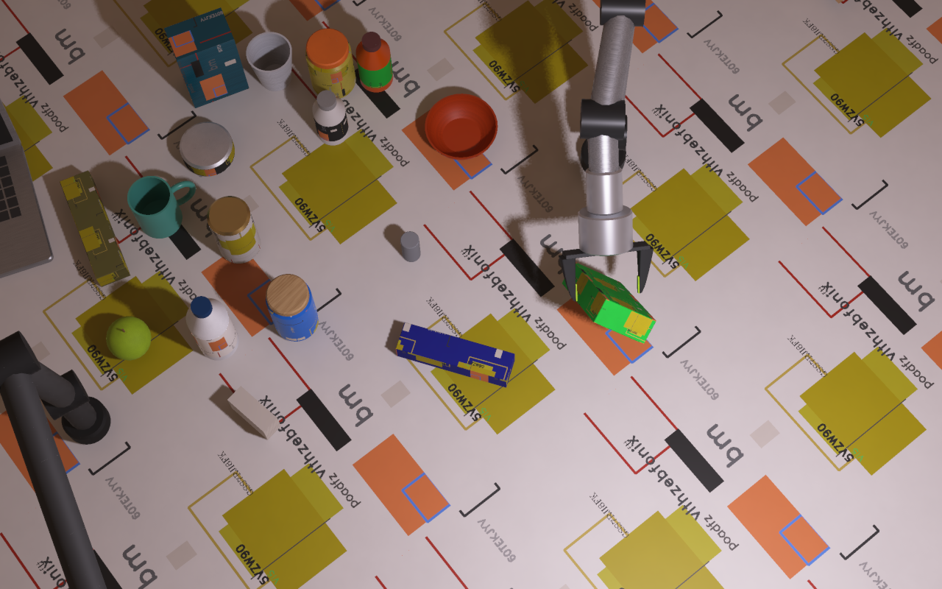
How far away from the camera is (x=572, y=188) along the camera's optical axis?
98.09 inches

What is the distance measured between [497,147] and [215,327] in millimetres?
558

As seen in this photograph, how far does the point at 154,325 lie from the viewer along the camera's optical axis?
2.42 m

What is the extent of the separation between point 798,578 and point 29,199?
1.33 metres

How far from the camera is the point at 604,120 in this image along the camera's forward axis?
2.12 meters

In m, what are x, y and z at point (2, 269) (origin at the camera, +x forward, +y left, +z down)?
(2.442, 0.737, -0.040)

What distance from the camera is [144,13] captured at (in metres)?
2.61

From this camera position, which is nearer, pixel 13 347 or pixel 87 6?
pixel 13 347

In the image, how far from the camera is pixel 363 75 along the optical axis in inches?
98.96

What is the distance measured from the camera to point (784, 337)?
2.40 meters

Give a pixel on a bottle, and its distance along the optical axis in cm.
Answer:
(212, 328), 228.4 cm

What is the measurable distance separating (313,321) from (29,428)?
657 millimetres

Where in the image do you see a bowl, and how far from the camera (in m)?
[461,127], 2.528 m

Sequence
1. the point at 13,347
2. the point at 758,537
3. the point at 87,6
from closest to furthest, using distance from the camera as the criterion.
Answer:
the point at 13,347 → the point at 758,537 → the point at 87,6

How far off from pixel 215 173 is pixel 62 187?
0.24 m

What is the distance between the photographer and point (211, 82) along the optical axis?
2496 mm

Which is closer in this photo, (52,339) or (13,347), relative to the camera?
(13,347)

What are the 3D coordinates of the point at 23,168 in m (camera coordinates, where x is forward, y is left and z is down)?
(2.502, 0.722, -0.202)

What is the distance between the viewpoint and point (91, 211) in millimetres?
2448
